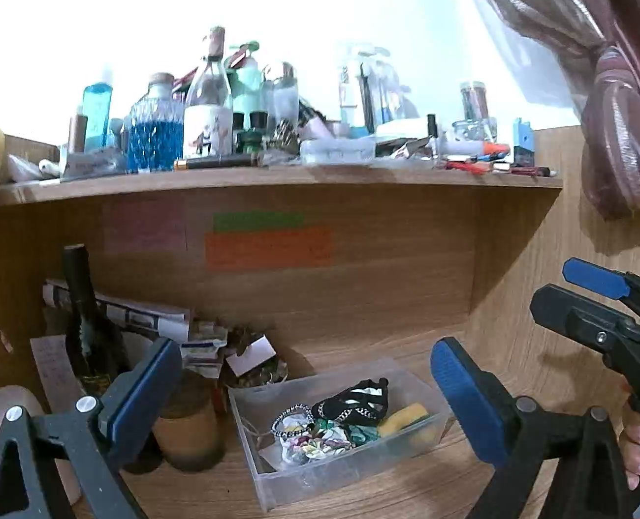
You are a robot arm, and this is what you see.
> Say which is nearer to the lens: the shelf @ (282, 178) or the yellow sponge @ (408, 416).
Looks like the shelf.
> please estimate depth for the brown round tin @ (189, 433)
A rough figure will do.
That's 11 in.
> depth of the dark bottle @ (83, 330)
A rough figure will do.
Estimated at 9 in.
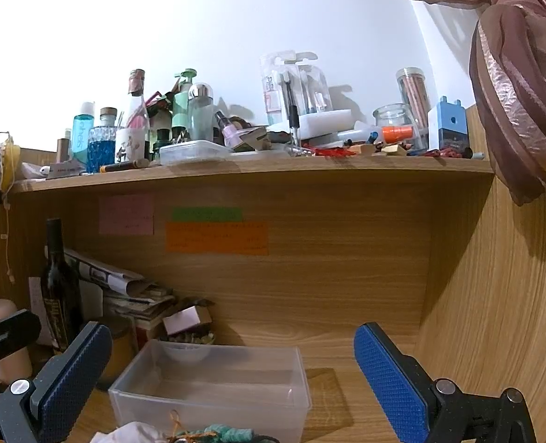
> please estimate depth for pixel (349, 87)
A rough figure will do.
That's 20 in.
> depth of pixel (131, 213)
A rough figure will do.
Estimated at 22 in.
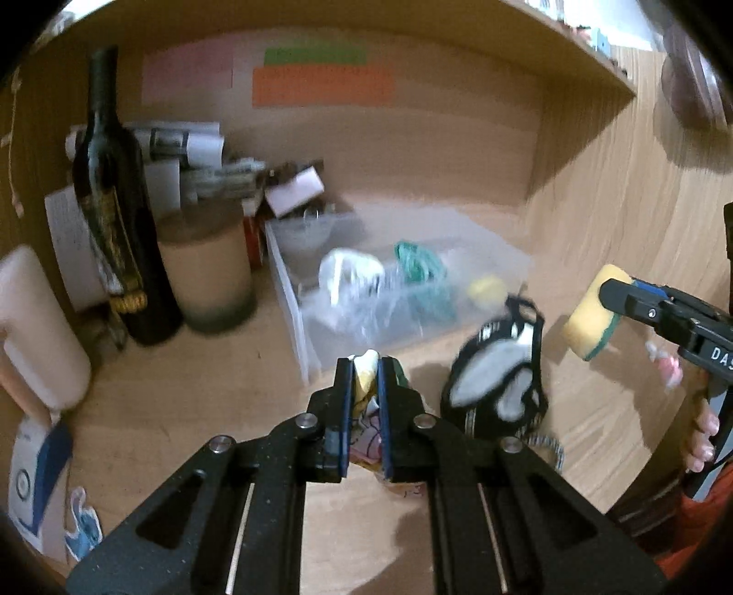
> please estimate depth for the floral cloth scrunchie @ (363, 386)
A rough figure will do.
That's 4 in.
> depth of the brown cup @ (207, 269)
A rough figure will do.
Estimated at 8 in.
